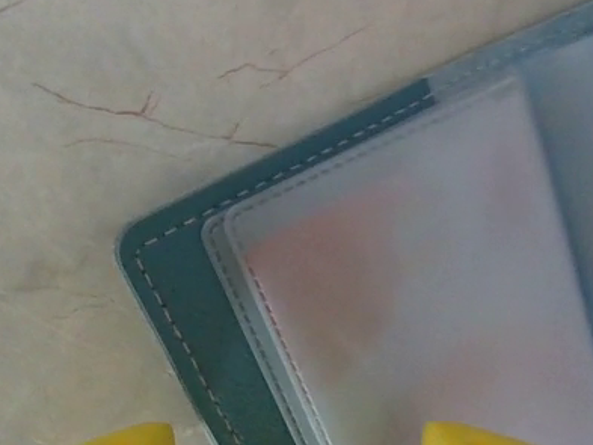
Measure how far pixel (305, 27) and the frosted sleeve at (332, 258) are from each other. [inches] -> 1.6 in.
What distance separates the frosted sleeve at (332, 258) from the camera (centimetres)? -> 10.8 cm.
